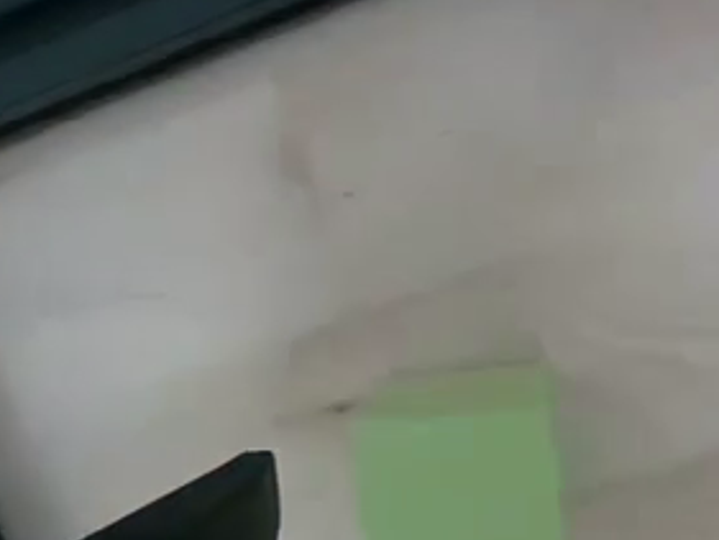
Q: how much further back is the spot at pixel (113, 298) compared to the green block at pixel (459, 484)
I need it in centimetres. Just the number.
A: 4.0
Q: How much further from the camera does the spot at pixel (39, 387) appear to be than the spot at pixel (684, 88), in centimetres? Just the number.
A: 2.5
Q: How much farther off is the spot at pixel (65, 487) than the spot at pixel (687, 385), in centimetres? Just the number.
A: 2.3
